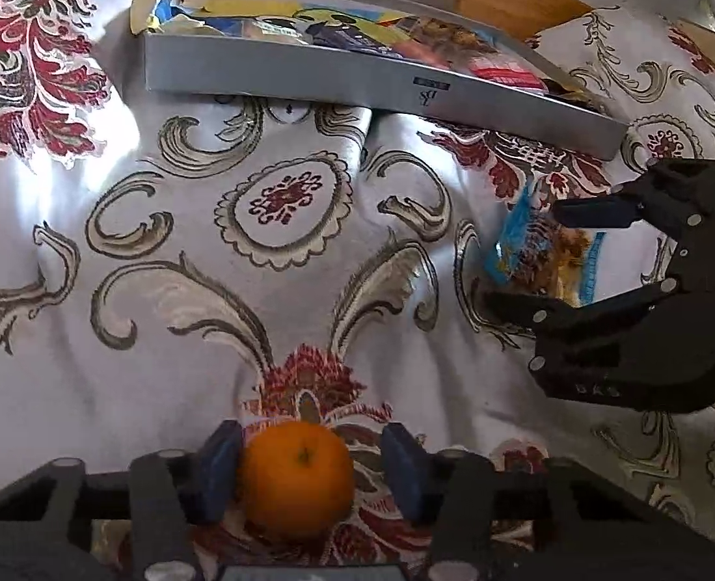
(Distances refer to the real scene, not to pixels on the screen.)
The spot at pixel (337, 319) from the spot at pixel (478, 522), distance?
Approximately 125 mm.
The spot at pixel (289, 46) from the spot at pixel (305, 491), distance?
Approximately 226 mm.
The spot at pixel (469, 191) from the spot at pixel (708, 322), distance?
Approximately 152 mm.
